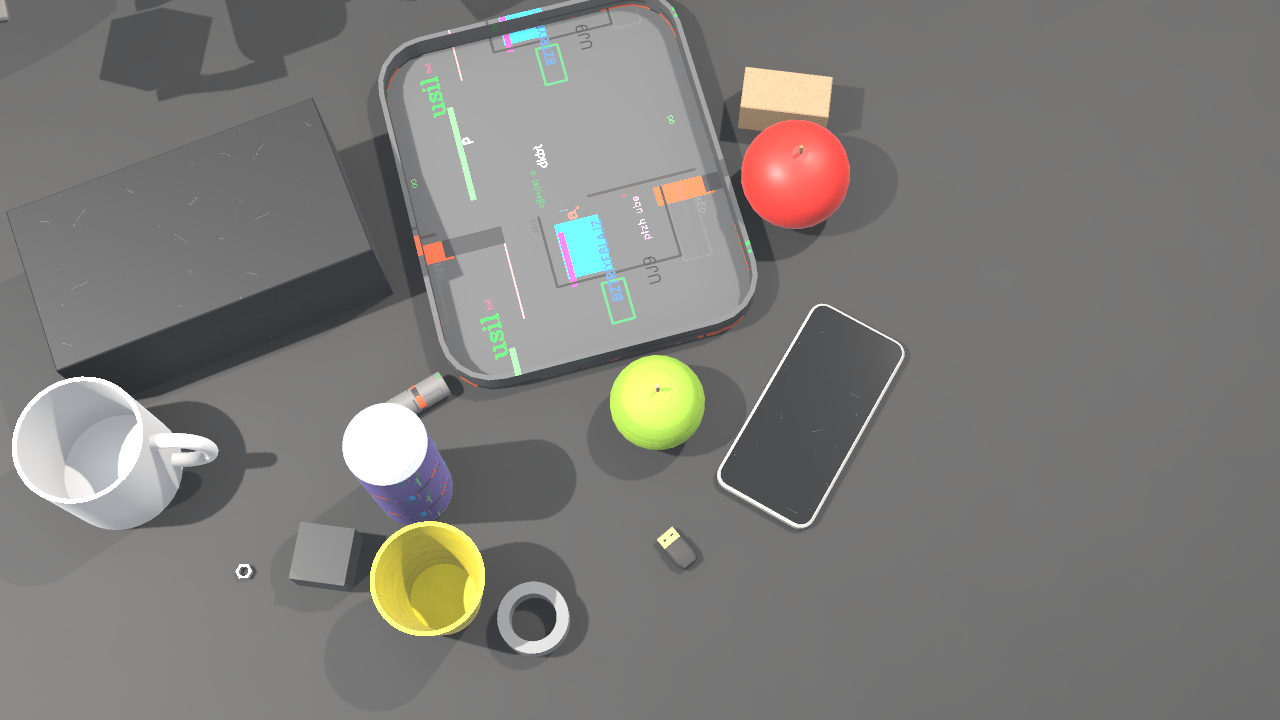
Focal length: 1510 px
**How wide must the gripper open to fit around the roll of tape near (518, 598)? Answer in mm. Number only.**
48

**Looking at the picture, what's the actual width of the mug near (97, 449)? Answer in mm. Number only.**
115

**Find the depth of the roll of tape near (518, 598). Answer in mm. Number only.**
1023

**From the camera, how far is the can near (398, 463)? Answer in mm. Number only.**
933

